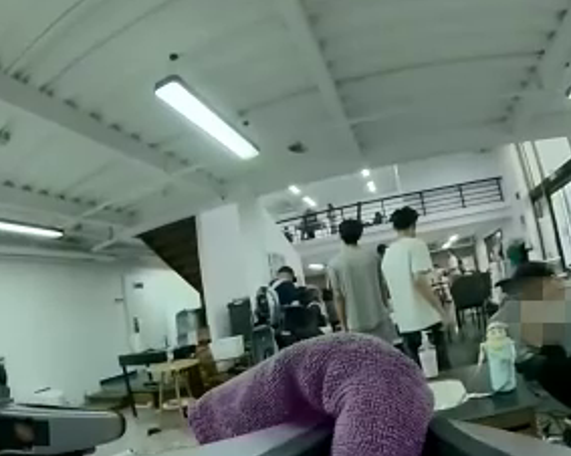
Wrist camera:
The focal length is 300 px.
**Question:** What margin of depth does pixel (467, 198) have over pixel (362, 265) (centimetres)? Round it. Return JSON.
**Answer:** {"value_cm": 169}

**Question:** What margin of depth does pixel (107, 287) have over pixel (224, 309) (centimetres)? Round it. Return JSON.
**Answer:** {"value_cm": 110}

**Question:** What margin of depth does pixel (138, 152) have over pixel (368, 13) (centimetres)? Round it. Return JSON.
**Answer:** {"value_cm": 121}

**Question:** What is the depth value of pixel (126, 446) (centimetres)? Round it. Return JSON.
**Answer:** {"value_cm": 276}

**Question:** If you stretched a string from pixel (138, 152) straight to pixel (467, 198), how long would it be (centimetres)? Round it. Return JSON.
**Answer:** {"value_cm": 425}

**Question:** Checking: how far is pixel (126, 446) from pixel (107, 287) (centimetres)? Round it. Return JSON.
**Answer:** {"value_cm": 316}

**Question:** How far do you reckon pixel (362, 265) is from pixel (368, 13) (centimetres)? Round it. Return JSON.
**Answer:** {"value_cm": 183}

